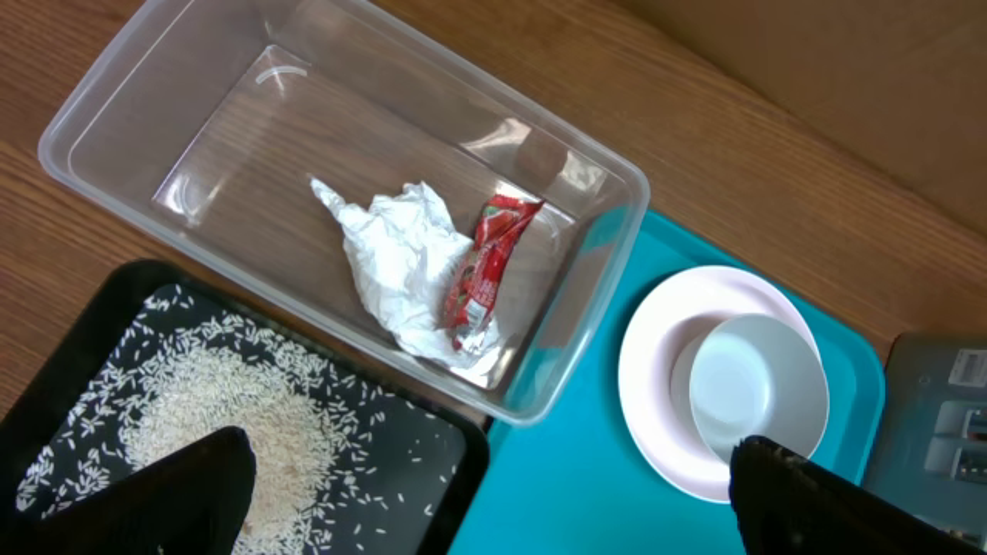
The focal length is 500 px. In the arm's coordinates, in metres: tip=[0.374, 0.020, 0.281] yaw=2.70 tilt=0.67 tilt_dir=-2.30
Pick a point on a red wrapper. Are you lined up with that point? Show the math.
Red wrapper: at (509, 213)
Spot straight below the gripper: (407, 393)
Offset right in the picture ~ 0.072 m
Offset up in the picture ~ 0.139 m
Picture right, in the arm's axes = (cos(yaw), sin(yaw)) = (cos(2.70), sin(2.70)) = (-0.904, 0.427)
Picture up, in the arm's axes = (-sin(yaw), cos(yaw)) = (-0.427, -0.904)
Move = offset right * picture right + offset up * picture up = 0.072 * (-0.904, 0.427) + 0.139 * (-0.427, -0.904) = (-0.124, -0.095) m
Target = tip + move = (0.374, 0.020) + (-0.124, -0.095) = (0.250, -0.075) m
Distance to move = sqrt((-0.124)**2 + (-0.095)**2) = 0.156 m
Lined up (within 0.02 m)? 0.156 >= 0.02, so no
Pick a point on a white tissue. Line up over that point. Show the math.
White tissue: at (406, 247)
Spot straight below the gripper: (407, 393)
Offset right in the picture ~ -0.008 m
Offset up in the picture ~ 0.100 m
Picture right, in the arm's axes = (cos(yaw), sin(yaw)) = (cos(2.70), sin(2.70)) = (-0.904, 0.427)
Picture up, in the arm's axes = (-sin(yaw), cos(yaw)) = (-0.427, -0.904)
Move = offset right * picture right + offset up * picture up = -0.008 * (-0.904, 0.427) + 0.100 * (-0.427, -0.904) = (-0.035, -0.094) m
Target = tip + move = (0.374, 0.020) + (-0.035, -0.094) = (0.339, -0.074) m
Distance to move = sqrt((-0.035)**2 + (-0.094)**2) = 0.100 m
Lined up already (within 0.02 m)? 0.100 >= 0.02, so no
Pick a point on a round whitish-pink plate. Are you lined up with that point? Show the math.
Round whitish-pink plate: at (711, 293)
Spot straight below the gripper: (407, 393)
Offset right in the picture ~ 0.247 m
Offset up in the picture ~ 0.084 m
Picture right, in the arm's axes = (cos(yaw), sin(yaw)) = (cos(2.70), sin(2.70)) = (-0.904, 0.427)
Picture up, in the arm's axes = (-sin(yaw), cos(yaw)) = (-0.427, -0.904)
Move = offset right * picture right + offset up * picture up = 0.247 * (-0.904, 0.427) + 0.084 * (-0.427, -0.904) = (-0.259, 0.030) m
Target = tip + move = (0.374, 0.020) + (-0.259, 0.030) = (0.115, 0.050) m
Distance to move = sqrt((-0.259)**2 + 0.030**2) = 0.261 m
Lined up (within 0.02 m)? 0.261 >= 0.02, so no
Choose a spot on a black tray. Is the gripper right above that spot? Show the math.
Black tray: at (33, 423)
Spot straight below the gripper: (407, 393)
Offset right in the picture ~ -0.234 m
Offset up in the picture ~ -0.019 m
Picture right, in the arm's axes = (cos(yaw), sin(yaw)) = (cos(2.70), sin(2.70)) = (-0.904, 0.427)
Picture up, in the arm's axes = (-sin(yaw), cos(yaw)) = (-0.427, -0.904)
Move = offset right * picture right + offset up * picture up = -0.234 * (-0.904, 0.427) + (-0.019) * (-0.427, -0.904) = (0.220, -0.083) m
Target = tip + move = (0.374, 0.020) + (0.220, -0.083) = (0.594, -0.063) m
Distance to move = sqrt(0.220**2 + (-0.083)**2) = 0.235 m
Lined up (within 0.02 m)? 0.235 >= 0.02, so no
